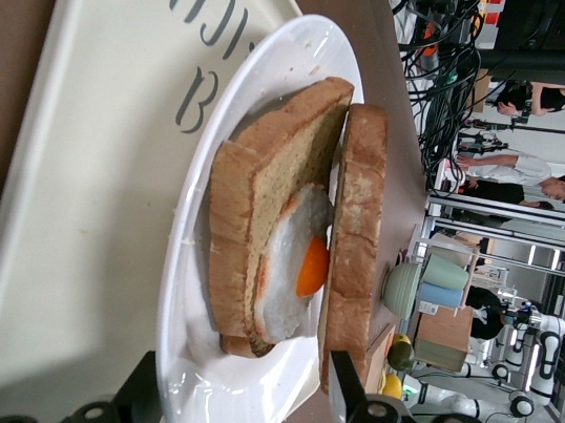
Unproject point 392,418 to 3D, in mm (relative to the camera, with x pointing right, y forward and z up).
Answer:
(29, 109, -56)

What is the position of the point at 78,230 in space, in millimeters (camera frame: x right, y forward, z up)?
(-64, 126, -6)

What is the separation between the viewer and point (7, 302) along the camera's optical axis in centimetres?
10.9

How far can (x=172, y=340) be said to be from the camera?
0.432ft

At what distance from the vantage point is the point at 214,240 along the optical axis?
6.10 inches

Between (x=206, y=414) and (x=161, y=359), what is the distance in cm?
7.6

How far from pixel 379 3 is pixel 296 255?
30.9cm

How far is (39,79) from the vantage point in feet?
0.343

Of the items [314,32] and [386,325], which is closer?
[314,32]

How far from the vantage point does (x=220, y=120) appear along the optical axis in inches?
5.02

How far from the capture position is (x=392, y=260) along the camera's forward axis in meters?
0.883

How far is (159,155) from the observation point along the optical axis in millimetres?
153

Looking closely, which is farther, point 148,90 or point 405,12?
point 405,12

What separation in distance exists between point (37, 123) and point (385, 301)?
0.813 meters

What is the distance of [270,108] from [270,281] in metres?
0.081

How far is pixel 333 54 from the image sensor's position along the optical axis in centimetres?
21.1

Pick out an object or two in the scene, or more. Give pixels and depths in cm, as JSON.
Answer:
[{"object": "fried egg", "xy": [295, 267], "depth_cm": 19.7}]

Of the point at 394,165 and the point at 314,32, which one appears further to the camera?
the point at 394,165
